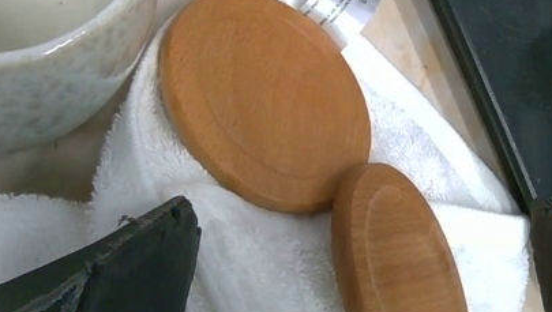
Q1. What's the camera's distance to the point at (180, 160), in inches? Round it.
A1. 7

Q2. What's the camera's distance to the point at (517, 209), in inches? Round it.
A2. 11

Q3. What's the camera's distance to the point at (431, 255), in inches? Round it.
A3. 9

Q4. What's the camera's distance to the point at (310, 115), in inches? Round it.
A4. 9

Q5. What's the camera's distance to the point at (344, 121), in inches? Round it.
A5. 9

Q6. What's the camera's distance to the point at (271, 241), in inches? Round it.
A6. 7

